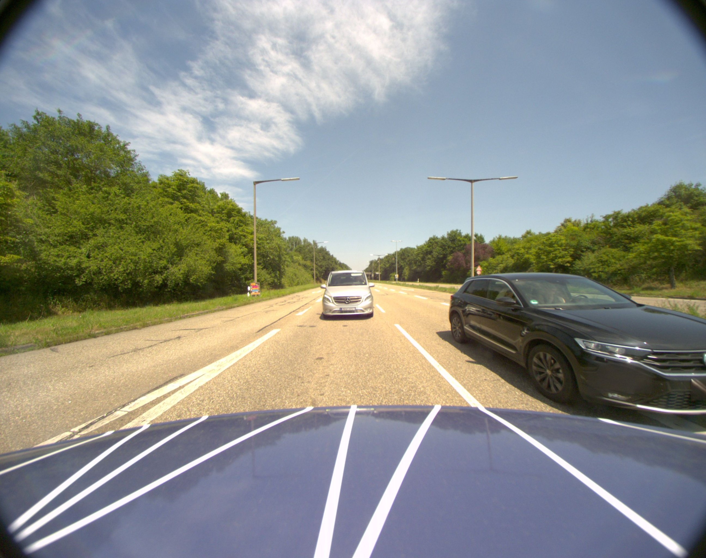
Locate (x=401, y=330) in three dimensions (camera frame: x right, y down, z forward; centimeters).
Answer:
(145, 147, 754)

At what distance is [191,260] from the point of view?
1517cm

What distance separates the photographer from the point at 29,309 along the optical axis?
10.3 meters

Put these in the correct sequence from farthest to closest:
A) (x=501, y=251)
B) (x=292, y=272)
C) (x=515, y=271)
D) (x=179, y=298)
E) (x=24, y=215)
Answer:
1. (x=292, y=272)
2. (x=501, y=251)
3. (x=515, y=271)
4. (x=179, y=298)
5. (x=24, y=215)

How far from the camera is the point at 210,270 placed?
14.8 m

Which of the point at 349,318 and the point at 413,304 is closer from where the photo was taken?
the point at 349,318

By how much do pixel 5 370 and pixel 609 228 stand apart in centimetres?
4409

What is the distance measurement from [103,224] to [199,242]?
457 centimetres

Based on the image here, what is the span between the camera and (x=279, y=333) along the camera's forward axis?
7606 millimetres

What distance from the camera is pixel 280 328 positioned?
8281mm

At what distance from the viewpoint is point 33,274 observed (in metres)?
10.8

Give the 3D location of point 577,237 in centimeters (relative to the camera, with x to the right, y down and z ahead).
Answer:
(2588, -507, 2872)

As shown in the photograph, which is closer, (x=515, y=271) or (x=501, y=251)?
(x=515, y=271)

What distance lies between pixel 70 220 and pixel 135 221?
94.5 inches

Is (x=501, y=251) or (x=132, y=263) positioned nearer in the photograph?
(x=132, y=263)

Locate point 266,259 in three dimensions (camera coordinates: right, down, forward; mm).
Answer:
(-12248, -3112, 34543)

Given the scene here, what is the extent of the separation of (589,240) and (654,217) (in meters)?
5.09

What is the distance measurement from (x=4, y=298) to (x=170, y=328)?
8068 millimetres

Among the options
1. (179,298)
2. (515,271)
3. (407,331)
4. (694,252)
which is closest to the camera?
(407,331)

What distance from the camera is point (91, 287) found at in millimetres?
13295

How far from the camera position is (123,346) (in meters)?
6.59

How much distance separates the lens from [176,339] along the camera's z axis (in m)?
7.13

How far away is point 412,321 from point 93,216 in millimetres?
15973
